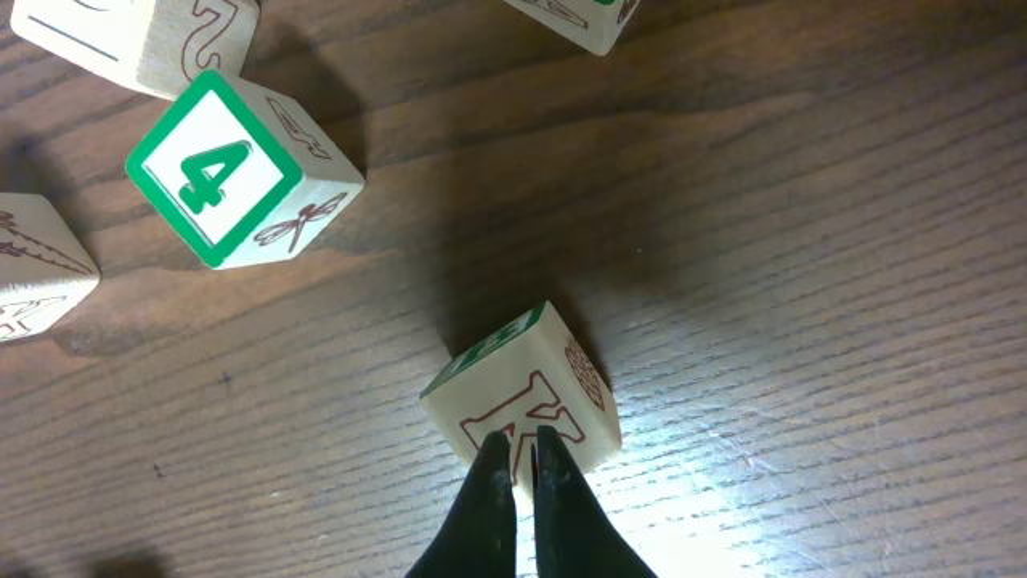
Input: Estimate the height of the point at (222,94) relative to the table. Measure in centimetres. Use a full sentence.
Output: Relative to the table, the height of the point at (222,94) is 3.0cm.
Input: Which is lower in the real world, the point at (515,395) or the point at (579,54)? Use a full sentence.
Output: The one that's lower is the point at (579,54).
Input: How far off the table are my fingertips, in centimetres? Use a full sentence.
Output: The fingertips are 3.9cm off the table.
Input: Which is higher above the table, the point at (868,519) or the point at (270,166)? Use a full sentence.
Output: Of the point at (868,519) and the point at (270,166), the point at (270,166) is higher.
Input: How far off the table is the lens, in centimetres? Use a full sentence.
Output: The lens's height over the table is 12.8cm.
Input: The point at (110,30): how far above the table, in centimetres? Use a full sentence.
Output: Relative to the table, the height of the point at (110,30) is 3.0cm.
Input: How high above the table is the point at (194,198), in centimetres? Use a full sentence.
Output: The point at (194,198) is 3.0cm above the table.
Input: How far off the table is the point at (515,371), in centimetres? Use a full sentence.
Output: The point at (515,371) is 2.5cm above the table.
